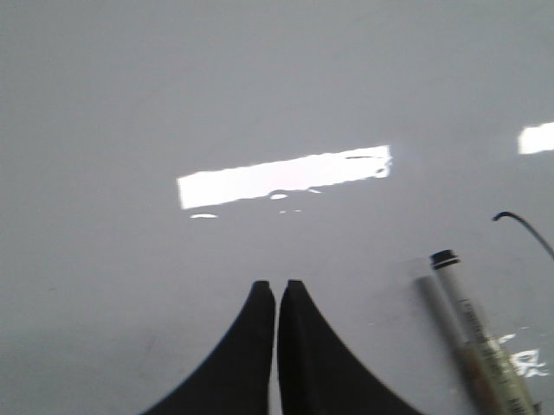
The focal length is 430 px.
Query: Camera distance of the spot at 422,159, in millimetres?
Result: That's 310 mm.
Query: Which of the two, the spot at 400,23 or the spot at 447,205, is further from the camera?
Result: The spot at 400,23 is farther.
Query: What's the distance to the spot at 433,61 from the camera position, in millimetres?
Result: It's about 351 mm away.
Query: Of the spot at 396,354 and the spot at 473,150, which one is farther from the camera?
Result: The spot at 473,150 is further away.
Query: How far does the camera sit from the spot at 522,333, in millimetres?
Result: It's 266 mm away.
